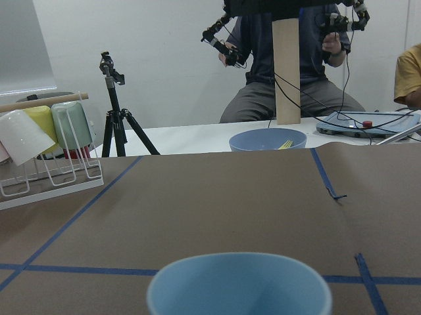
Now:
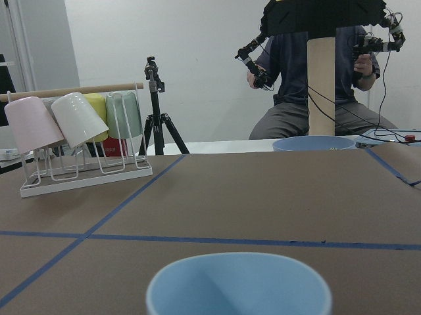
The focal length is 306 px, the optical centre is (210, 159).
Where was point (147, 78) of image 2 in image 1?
[104, 73]
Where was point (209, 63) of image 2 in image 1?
[183, 37]
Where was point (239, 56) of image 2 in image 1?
[205, 38]
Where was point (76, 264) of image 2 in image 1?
[9, 302]
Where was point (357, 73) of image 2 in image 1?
[326, 52]
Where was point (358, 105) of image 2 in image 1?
[327, 83]
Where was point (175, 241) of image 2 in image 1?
[103, 272]
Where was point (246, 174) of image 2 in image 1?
[192, 183]
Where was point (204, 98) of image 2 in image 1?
[179, 74]
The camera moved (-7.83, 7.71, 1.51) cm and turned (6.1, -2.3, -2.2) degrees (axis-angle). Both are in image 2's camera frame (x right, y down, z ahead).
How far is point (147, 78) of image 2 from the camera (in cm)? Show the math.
Same point in image 1: (104, 73)
Lens distortion: small
Corrected for the turn = (104, 73) rotated by (-6.1, 2.3, 2.2) degrees = (123, 105)
Parallax in y = 105 - 78 = 27 px
Pixels from centre = 105 - 159 = -54 px
Depth = (focal length × move down - pixels from centre × move ahead) / parallax = (306 × 7.71 - (-54) × 1.51) / 27 = (2359.26 - (-81.54)) / 27 = 2440.8 / 27 = 90.4 cm
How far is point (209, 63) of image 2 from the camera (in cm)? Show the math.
Same point in image 1: (183, 37)
Lens distortion: small
Corrected for the turn = (183, 37) rotated by (-6.1, 2.3, 2.2) degrees = (200, 73)
Parallax in y = 73 - 63 = 10 px
Pixels from centre = 73 - 159 = -86 px
Depth = (focal length × move down - pixels from centre × move ahead) / parallax = (306 × 7.71 - (-86) × 1.51) / 10 = (2359.26 - (-129.86)) / 10 = 2489.12 / 10 = 248.9 cm
